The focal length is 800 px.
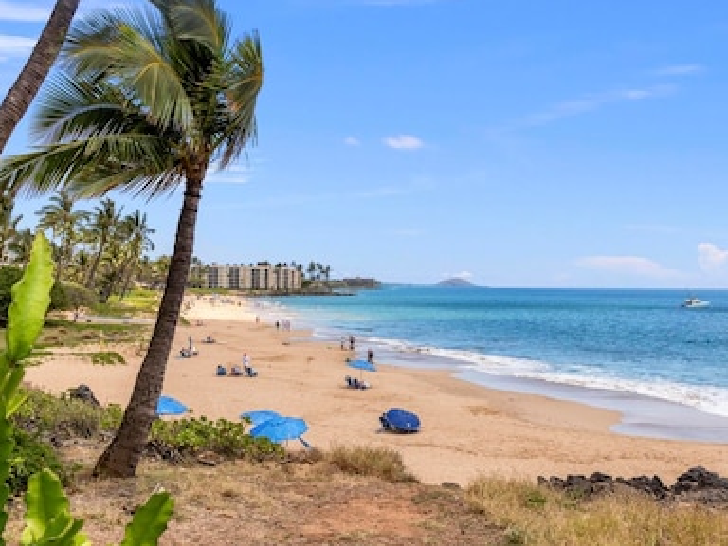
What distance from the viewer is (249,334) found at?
5940 centimetres

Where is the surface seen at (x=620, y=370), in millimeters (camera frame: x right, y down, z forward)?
(14053, 5350, 43486)

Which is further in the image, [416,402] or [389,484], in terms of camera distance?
[416,402]

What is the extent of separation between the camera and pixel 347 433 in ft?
69.6

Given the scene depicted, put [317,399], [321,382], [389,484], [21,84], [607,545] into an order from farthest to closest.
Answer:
1. [321,382]
2. [317,399]
3. [389,484]
4. [21,84]
5. [607,545]

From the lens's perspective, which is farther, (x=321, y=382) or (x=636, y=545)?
(x=321, y=382)

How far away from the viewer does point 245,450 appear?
12071 millimetres

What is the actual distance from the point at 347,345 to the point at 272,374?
17.9 metres

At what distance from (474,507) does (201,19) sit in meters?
6.67

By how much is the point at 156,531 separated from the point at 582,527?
21.6ft

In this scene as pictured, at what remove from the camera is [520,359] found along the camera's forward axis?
50.2 m

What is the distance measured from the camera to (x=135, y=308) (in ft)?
259

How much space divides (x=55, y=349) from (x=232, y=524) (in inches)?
1256

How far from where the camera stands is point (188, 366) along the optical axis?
36.2 metres

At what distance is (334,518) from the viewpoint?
8.50 meters

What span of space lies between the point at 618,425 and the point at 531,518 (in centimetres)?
1801

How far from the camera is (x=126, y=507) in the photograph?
27.5ft

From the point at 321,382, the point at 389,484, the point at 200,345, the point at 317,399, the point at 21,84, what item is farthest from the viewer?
the point at 200,345

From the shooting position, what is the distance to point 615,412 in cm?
2804

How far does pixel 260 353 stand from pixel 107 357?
12.2 metres

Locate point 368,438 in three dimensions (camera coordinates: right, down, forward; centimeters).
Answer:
(12, 423, 2025)

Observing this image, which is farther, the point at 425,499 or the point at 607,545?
the point at 425,499

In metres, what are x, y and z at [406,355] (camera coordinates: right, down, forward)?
(2.65, 5.12, 49.27)
